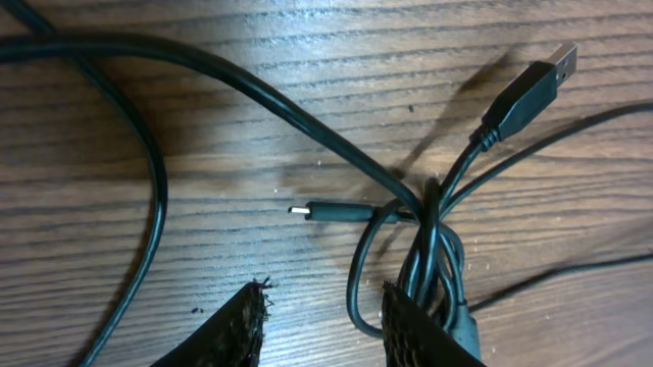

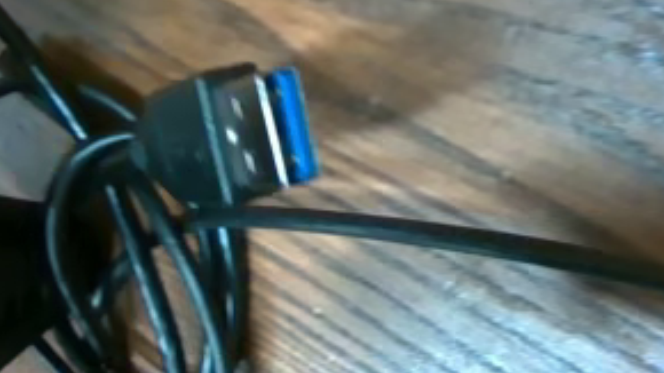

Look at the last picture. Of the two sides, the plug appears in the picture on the left.
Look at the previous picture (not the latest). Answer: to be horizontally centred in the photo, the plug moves left.
